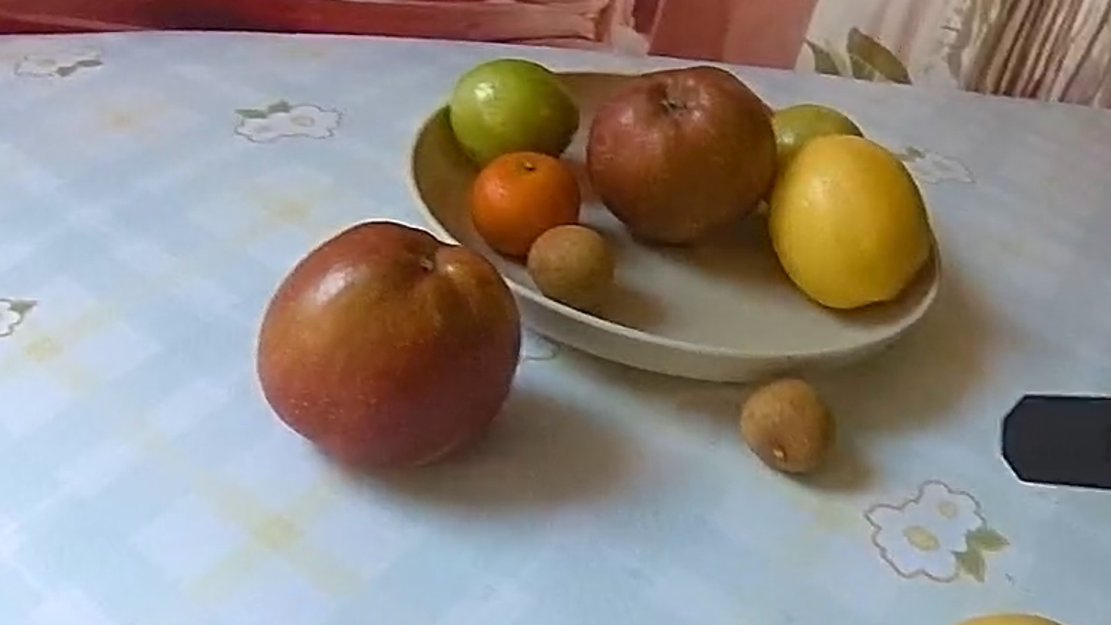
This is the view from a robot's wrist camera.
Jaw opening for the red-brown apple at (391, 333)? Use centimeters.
6.5 cm
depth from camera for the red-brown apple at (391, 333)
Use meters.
0.240 m
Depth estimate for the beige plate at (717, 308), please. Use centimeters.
35.6 cm
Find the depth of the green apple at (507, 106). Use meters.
0.361 m
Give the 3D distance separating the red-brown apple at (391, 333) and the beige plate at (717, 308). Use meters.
0.143 m
